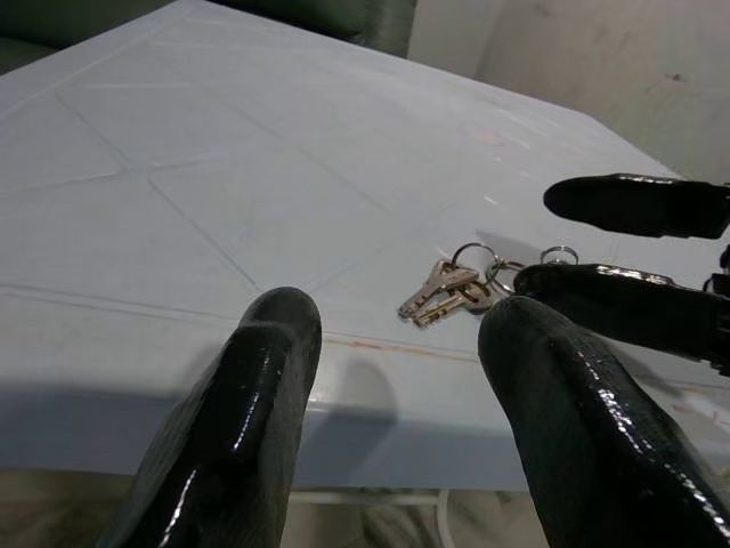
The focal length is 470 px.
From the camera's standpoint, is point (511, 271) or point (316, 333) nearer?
point (316, 333)

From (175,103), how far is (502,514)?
0.98 meters

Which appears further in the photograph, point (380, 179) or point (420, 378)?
point (380, 179)

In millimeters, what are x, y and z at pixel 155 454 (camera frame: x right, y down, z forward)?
(-29, 25, 62)

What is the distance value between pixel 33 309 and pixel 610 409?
0.15 meters

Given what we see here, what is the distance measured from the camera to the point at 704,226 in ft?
0.66

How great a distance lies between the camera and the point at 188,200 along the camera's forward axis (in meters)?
0.21

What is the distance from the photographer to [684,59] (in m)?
0.96

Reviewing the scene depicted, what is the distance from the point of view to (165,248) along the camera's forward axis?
0.583ft

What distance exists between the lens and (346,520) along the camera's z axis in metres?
0.87

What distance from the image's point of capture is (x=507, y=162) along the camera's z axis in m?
0.44

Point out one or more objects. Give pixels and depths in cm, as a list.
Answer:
- keys (451,287): 20.8 cm

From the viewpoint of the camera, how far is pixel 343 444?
0.482 ft

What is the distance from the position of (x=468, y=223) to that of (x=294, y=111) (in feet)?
0.60

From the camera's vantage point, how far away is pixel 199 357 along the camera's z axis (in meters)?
0.14

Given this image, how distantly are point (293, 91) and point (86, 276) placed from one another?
32.4cm

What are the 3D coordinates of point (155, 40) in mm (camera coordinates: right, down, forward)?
(-207, -221, 444)

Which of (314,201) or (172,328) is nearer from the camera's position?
(172,328)
